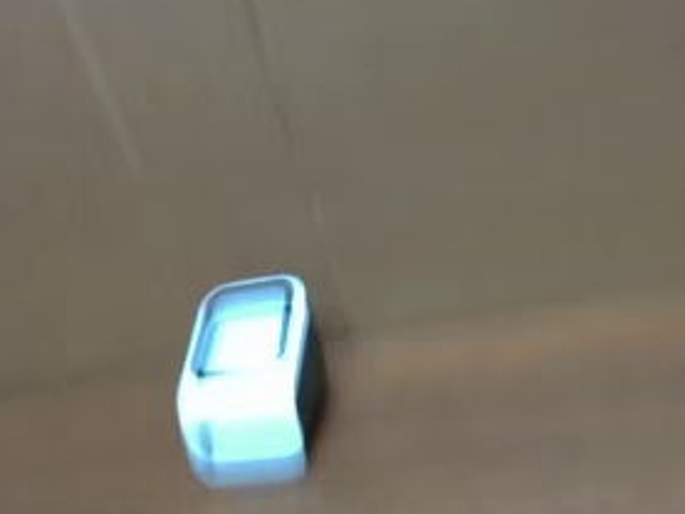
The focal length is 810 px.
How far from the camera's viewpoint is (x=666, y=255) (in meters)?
0.626

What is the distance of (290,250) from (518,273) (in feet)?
0.629

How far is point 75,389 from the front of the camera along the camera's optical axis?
76.3 cm

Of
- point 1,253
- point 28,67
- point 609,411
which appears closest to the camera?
point 609,411

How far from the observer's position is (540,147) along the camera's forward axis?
60.8 centimetres

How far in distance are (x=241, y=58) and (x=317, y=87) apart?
2.44 inches

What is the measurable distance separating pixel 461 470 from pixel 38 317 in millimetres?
449

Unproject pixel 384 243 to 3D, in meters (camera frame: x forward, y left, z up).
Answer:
(0.668, -0.036, 0.011)

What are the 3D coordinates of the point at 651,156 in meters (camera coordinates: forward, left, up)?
(0.596, -0.232, 0.075)

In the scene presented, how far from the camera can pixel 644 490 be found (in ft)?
1.474

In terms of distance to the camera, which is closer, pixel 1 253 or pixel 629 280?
pixel 629 280

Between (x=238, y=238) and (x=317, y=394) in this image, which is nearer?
(x=317, y=394)

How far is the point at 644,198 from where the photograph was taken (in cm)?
61.0

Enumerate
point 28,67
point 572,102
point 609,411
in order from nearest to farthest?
point 609,411 < point 572,102 < point 28,67

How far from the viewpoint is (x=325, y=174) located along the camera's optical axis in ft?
2.136

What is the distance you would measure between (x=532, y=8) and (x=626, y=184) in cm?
15.0

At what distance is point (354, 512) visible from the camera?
50.1 centimetres

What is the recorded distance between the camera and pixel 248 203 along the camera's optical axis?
0.674 meters

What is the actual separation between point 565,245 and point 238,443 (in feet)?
0.979

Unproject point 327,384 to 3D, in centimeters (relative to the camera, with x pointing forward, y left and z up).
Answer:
(64.7, 1.1, -10.3)

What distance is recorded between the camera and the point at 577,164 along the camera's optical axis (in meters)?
0.609

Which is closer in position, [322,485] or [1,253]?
[322,485]

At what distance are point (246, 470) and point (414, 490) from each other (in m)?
0.135
